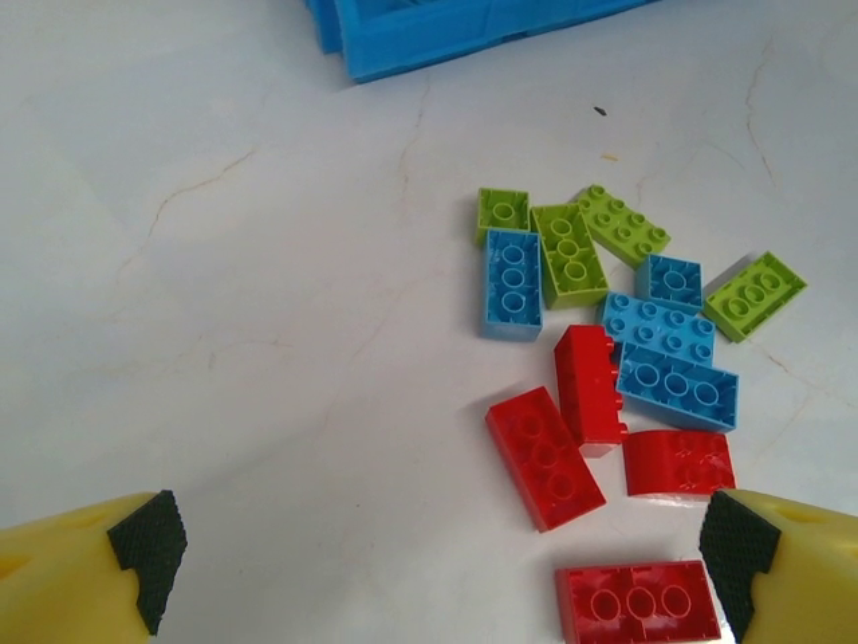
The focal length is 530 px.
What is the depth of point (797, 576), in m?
0.070
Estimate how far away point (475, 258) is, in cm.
33.2
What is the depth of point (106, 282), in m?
0.309
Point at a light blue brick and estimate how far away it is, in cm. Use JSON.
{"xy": [657, 328], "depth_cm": 29.5}
